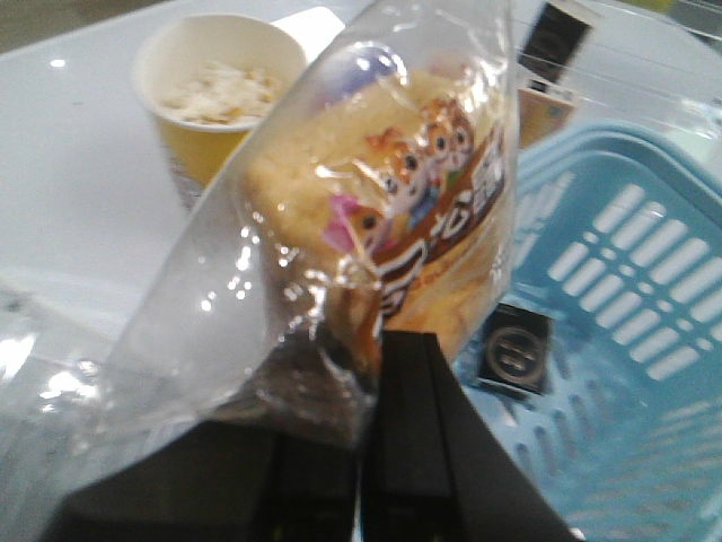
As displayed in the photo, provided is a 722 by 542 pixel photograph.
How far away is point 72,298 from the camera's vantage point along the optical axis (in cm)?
47.2

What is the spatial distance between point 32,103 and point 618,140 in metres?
0.560

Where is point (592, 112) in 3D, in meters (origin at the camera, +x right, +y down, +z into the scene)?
(0.276, -0.159, 0.665)

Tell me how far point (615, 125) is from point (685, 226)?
8.3 cm

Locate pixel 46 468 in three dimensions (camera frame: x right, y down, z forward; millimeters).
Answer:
(-227, 160, 401)

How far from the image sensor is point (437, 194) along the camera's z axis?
0.415 ft

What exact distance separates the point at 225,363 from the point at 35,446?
0.376 metres

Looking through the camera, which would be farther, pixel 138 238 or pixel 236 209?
pixel 138 238

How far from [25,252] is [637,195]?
504 millimetres

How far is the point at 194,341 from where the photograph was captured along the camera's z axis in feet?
0.664

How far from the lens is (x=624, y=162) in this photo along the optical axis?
0.390m

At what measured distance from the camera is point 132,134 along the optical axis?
1.881 ft

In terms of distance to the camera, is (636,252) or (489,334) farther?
(489,334)

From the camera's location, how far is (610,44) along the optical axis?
2.433ft

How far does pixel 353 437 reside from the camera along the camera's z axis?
84 millimetres

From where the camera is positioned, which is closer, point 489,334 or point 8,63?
point 489,334

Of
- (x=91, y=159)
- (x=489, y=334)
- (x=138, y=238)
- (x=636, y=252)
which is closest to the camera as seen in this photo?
(x=636, y=252)

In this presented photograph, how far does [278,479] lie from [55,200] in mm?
530

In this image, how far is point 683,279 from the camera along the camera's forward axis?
398 millimetres

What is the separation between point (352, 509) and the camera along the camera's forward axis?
2.88 inches

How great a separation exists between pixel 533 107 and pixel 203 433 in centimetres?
53.4

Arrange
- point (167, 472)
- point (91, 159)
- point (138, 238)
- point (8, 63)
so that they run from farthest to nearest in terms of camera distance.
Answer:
point (8, 63), point (91, 159), point (138, 238), point (167, 472)

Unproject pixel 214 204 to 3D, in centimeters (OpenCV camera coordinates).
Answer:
(-3.6, -1.0, 13.4)
